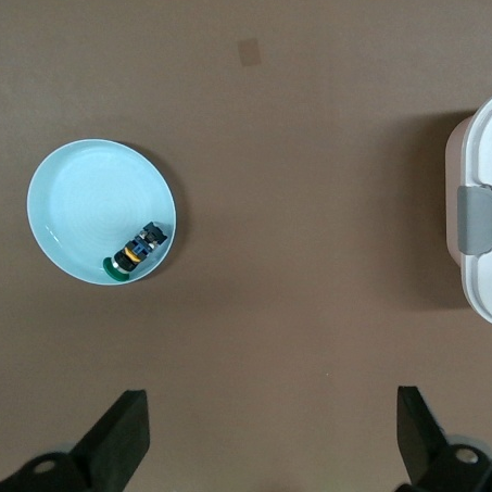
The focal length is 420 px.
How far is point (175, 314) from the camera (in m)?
0.575
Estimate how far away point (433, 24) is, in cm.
48.9
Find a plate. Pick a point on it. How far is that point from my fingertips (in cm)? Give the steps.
Where the fingertips would meet: pixel (275, 395), depth ≈ 16.4 cm
Plate: pixel (97, 192), depth ≈ 53.5 cm
Ahead = object depth − fingertip depth = 53.5 − 16.4 = 37.1 cm
Right of the fingertips ≈ -25.1 cm
Down from the fingertips ≈ -11.7 cm
Distance = √(ahead² + right² + down²) = √(37.1² + (-25.1)² + (-11.7)²) = 46.3 cm
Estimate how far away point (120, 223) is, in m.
0.543
